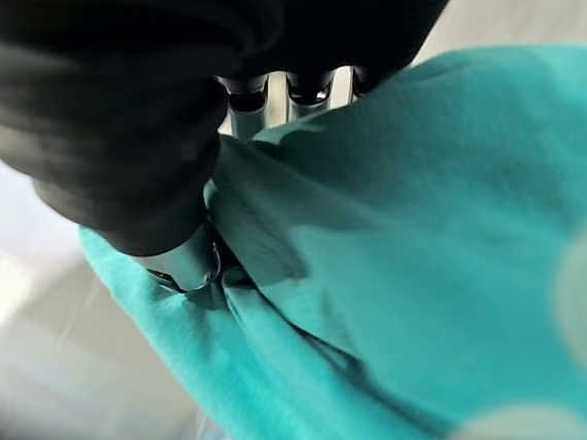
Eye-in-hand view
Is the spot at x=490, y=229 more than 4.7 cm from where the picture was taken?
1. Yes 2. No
1
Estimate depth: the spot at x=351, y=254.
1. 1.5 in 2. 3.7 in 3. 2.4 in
2
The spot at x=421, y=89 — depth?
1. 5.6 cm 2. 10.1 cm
2
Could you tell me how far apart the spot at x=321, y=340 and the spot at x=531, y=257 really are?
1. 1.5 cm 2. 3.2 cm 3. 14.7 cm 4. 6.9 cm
4
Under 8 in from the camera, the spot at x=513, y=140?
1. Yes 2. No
1
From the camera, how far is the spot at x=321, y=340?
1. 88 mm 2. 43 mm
1
